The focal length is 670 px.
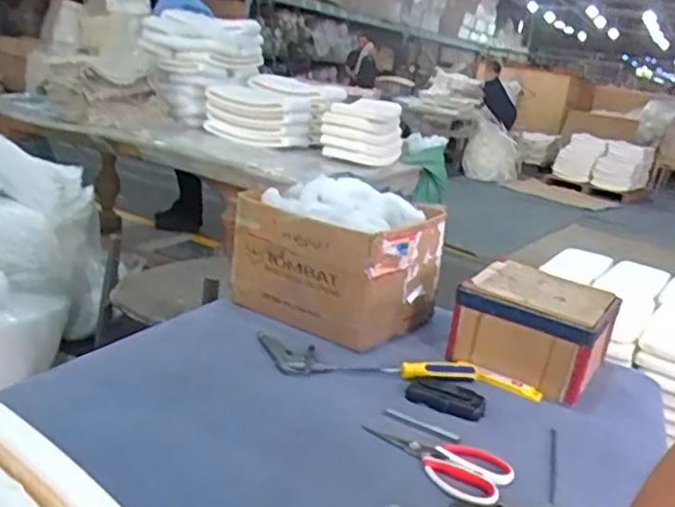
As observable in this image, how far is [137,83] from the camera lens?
2.66m

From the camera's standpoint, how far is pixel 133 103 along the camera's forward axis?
2.74m

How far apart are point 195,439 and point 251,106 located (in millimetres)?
2006

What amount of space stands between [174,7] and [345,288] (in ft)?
5.84

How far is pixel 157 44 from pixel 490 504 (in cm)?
236.5

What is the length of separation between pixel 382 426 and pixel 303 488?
15.3 centimetres

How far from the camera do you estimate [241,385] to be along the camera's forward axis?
91.7 cm

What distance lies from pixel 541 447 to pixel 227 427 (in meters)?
0.40

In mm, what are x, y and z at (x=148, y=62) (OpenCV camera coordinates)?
(-777, -784, 2754)

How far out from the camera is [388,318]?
109.5 cm

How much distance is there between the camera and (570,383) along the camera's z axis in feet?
3.24

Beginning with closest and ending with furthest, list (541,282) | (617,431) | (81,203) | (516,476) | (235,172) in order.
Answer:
(516,476), (617,431), (541,282), (81,203), (235,172)

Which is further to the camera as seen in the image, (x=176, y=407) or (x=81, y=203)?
(x=81, y=203)

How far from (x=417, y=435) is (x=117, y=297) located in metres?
1.39

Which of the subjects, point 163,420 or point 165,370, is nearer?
point 163,420

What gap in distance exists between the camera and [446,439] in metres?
0.84

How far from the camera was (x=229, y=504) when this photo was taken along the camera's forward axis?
27.32 inches

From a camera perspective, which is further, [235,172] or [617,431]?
[235,172]

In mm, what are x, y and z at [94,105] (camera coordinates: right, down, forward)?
(-990, -601, 2720)

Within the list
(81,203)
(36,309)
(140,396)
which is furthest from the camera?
(81,203)

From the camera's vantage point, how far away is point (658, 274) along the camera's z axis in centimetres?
257.9

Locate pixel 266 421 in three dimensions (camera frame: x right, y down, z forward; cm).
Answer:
(-8.9, 21.1, 84.3)

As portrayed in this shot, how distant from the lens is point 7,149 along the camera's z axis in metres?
2.60
